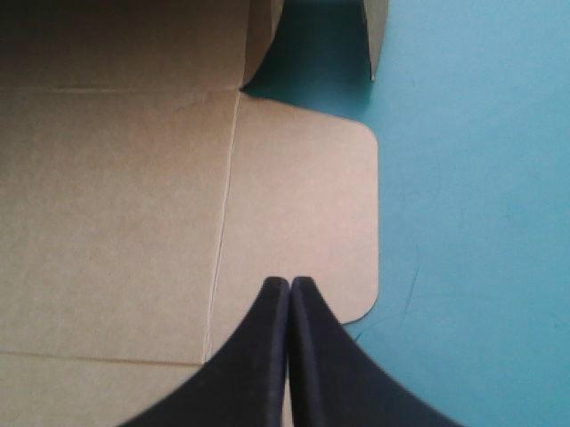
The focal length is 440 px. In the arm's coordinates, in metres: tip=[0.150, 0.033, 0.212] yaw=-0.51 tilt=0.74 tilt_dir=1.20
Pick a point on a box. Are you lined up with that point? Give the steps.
Box: pixel (303, 205)
Spot straight below the gripper: (315, 338)
Error right in the image ≈ -0.007 m
Error up in the image ≈ 0.080 m
Image right, in the arm's axes = (cos(yaw), sin(yaw)) = (cos(-0.51), sin(-0.51)) = (0.873, -0.488)
Image up, in the arm's axes = (-sin(yaw), cos(yaw)) = (0.488, 0.873)
Move = error right * image right + error up * image up = -0.007 * (0.873, -0.488) + 0.080 * (0.488, 0.873) = (0.033, 0.073) m
New position = tip + move = (0.150, 0.033) + (0.033, 0.073) = (0.183, 0.106) m
Length of the move = sqrt(0.033^2 + 0.073^2) = 0.080 m
Lined up (within 0.02 m)? 0.080 >= 0.02, so no
